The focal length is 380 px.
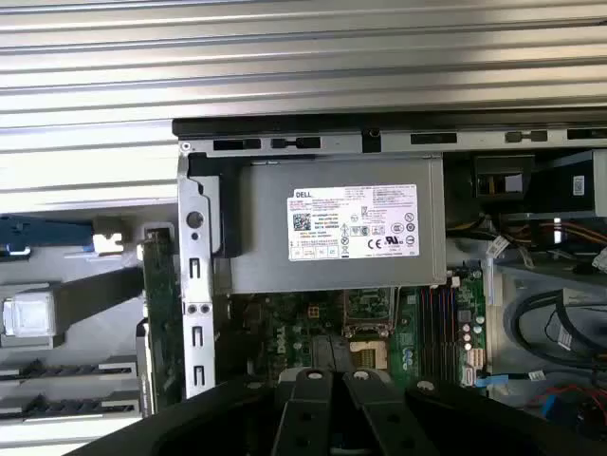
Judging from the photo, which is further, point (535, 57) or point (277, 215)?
point (535, 57)

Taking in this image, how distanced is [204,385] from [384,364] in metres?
0.213

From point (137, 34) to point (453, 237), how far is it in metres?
0.378

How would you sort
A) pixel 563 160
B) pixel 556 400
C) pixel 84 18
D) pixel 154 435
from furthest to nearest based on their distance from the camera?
1. pixel 84 18
2. pixel 556 400
3. pixel 563 160
4. pixel 154 435

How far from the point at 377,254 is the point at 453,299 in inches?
7.08

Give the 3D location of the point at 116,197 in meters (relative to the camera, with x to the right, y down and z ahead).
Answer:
(-0.189, -0.035, 0.376)

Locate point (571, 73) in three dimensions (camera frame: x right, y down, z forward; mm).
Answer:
(266, -157, 369)

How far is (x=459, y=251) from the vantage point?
37.8cm

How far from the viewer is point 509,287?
1.250 feet

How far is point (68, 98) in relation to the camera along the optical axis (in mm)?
374

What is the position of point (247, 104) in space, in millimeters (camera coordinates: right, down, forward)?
(-57, -128, 374)

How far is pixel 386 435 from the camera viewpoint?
0.080m

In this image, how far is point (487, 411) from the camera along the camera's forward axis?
9.0 centimetres

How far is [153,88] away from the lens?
0.374 meters

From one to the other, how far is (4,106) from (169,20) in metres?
0.188

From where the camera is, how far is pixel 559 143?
215mm

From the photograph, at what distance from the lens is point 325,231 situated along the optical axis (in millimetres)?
223

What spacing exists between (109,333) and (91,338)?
0.019 metres

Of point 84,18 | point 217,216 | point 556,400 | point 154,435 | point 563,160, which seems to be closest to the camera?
point 154,435

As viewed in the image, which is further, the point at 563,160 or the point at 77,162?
the point at 77,162

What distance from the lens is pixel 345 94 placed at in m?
0.373

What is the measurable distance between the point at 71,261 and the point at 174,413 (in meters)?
0.342
